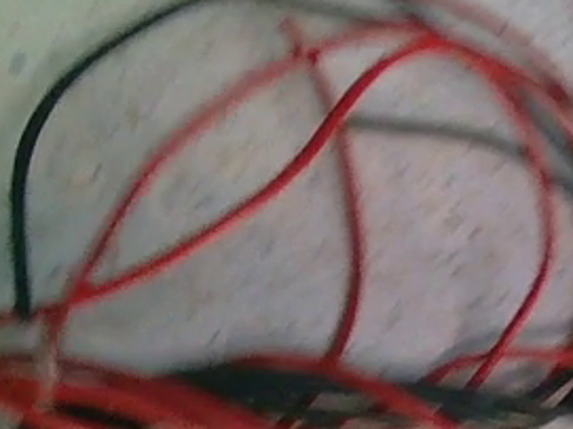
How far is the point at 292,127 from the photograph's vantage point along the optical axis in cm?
22.9

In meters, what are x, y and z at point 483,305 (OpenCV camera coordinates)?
(0.057, 0.026, 0.232)

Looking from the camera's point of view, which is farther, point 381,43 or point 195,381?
point 381,43

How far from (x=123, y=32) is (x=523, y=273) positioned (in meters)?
0.130

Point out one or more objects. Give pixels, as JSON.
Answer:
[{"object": "cables", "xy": [335, 394]}]

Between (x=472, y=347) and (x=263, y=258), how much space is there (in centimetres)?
6.5

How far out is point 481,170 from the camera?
250mm

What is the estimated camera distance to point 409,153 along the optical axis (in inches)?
9.49

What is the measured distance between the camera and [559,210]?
25.7 cm

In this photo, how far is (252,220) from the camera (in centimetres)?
21.4

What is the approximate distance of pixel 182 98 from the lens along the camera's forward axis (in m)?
0.219

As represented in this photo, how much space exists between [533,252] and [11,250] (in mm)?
147

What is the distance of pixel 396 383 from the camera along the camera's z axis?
21.0 cm

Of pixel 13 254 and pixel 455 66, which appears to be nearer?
pixel 13 254

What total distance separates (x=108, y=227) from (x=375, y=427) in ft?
0.265

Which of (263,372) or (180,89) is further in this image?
(180,89)

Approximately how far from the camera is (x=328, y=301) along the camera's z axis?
21.4cm

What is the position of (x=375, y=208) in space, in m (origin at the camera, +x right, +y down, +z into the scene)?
(0.025, -0.002, 0.230)
